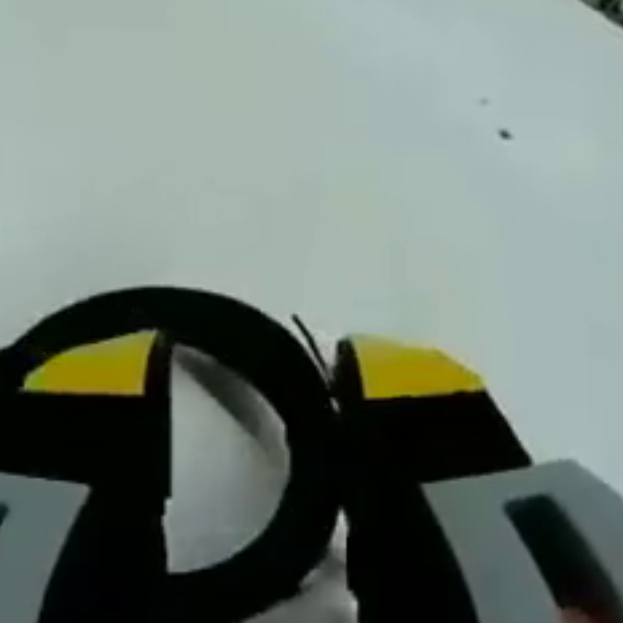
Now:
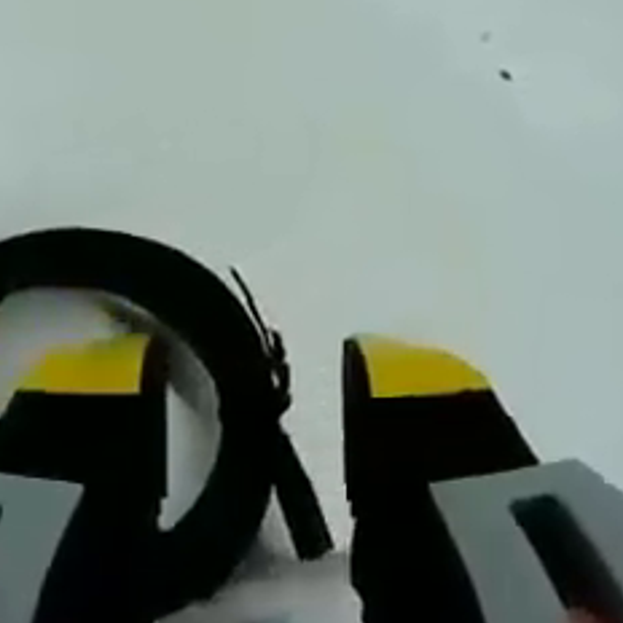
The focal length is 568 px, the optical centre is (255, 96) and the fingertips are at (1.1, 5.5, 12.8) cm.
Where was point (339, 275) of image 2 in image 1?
[377, 317]
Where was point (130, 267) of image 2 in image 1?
[200, 320]
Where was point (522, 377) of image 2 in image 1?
[543, 403]
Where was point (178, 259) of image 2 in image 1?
[249, 312]
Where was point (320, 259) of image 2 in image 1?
[360, 304]
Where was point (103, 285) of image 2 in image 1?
[176, 339]
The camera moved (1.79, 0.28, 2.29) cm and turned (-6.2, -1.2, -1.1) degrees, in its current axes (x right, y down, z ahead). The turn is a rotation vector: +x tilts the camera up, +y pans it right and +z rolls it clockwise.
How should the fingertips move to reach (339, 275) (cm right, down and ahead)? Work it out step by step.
In image 1: (377, 317)
Lens distortion: too large to triangulate
Depth by eye ≈ 17.1 cm
Right of the camera ≈ 2.6 cm
Down from the camera ≈ 5.6 cm
From the fingertips = (right, down, depth) − fingertips = (2.6, 5.6, 17.1) − (1.1, 5.5, 12.8) = (1.5, 0.1, 4.3) cm
Is that point where the fingertips would close? no
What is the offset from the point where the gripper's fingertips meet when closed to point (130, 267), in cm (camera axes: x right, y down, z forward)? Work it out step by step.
In image 1: (200, 320)
Lens distortion: noticeable, but triangulation still works here
Without the rotation = (200, 320) rotated by (6.2, 1.2, 1.1) degrees = (210, 250)
Disparity in x = 210 − 130 = 80 px
Pixels from centre = 210 − 255 = -45 px
Depth = (focal length × move right − pixels from centre × move ahead) / disparity = (568 × 1.79 − (-45) × 2.29) / 80 = (1016.72 − (-103.05)) / 80 = 1119.77 / 80 = 14.0 cm
Right of the camera ≈ -3.2 cm
Down from the camera ≈ 4.4 cm
From the fingertips = (right, down, depth) − fingertips = (-3.2, 4.4, 14.0) − (1.1, 5.5, 12.8) = (-4.3, -1.1, 1.2) cm
Is that point where the fingertips would close? maybe
